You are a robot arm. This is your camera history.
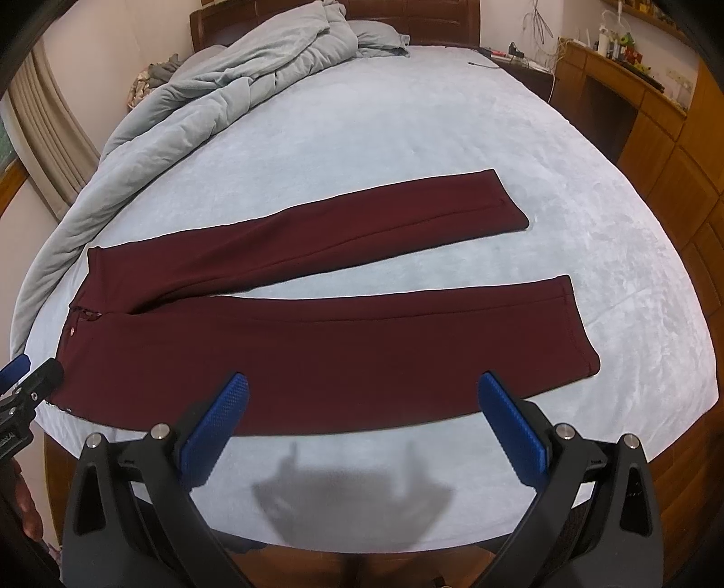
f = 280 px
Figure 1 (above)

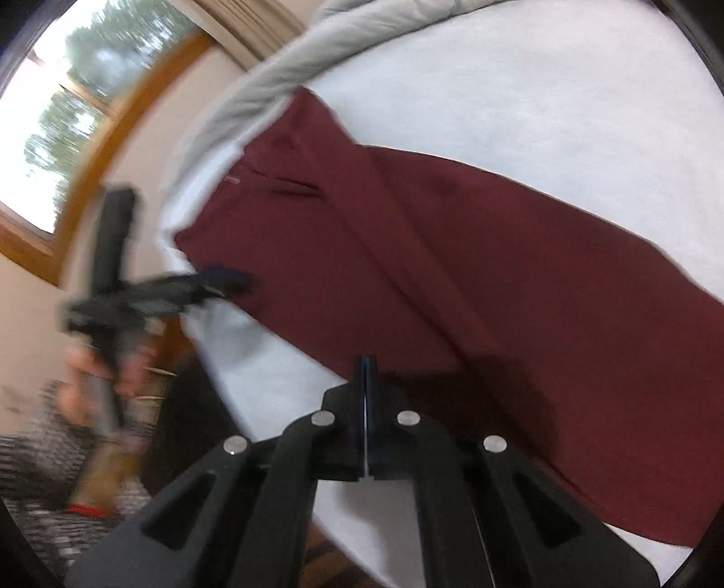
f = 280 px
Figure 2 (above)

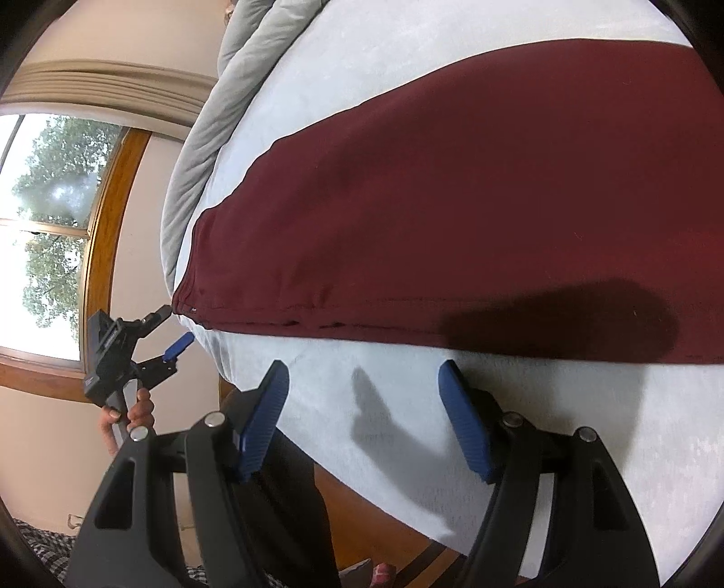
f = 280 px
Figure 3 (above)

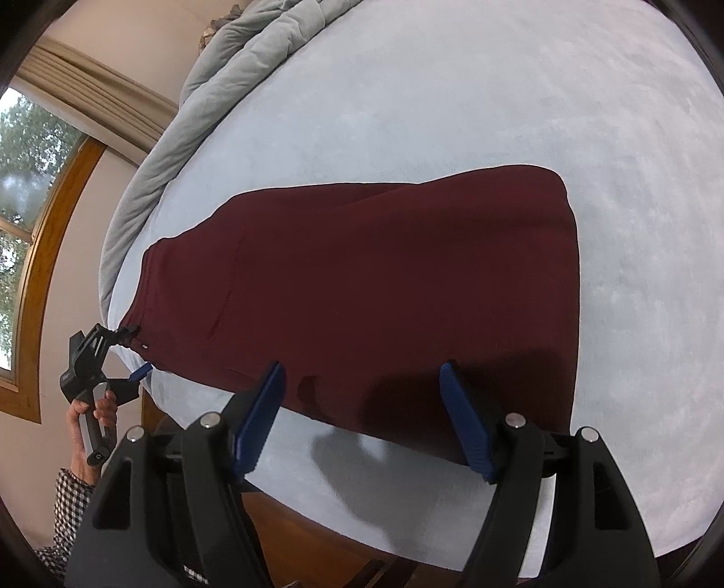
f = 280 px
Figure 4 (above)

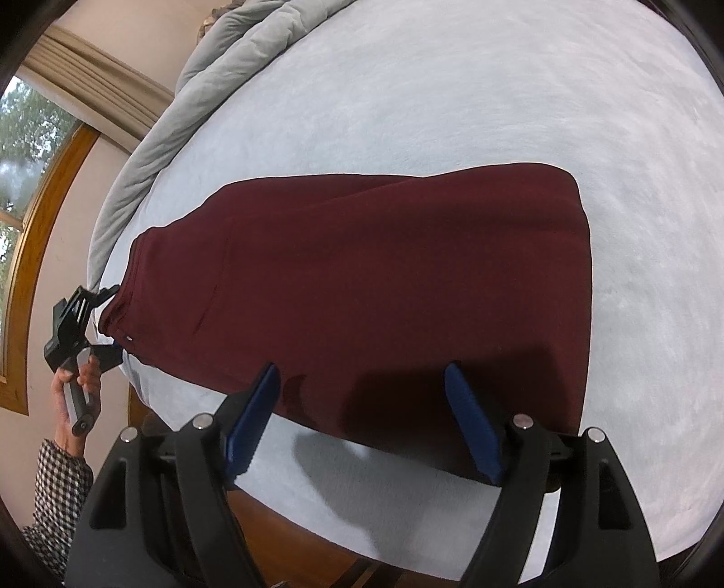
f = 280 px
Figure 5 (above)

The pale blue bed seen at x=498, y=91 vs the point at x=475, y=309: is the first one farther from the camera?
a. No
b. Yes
b.
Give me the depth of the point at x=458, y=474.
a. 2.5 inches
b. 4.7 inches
b.
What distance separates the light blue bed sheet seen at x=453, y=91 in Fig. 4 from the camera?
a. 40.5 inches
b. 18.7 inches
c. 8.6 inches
c.
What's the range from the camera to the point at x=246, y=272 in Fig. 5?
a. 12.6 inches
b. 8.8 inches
b.
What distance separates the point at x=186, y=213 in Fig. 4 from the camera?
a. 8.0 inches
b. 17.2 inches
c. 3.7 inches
b.
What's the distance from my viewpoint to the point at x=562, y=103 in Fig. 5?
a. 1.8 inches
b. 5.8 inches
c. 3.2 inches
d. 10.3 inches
b.
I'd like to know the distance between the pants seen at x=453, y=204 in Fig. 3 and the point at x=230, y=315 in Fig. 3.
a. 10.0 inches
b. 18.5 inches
a.
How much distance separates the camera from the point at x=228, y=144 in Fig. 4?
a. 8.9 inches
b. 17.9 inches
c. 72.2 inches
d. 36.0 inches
b.
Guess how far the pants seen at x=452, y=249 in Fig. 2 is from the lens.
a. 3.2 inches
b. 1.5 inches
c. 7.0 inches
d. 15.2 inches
c.
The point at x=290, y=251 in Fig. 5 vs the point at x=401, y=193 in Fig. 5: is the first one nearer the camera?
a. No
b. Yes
a.
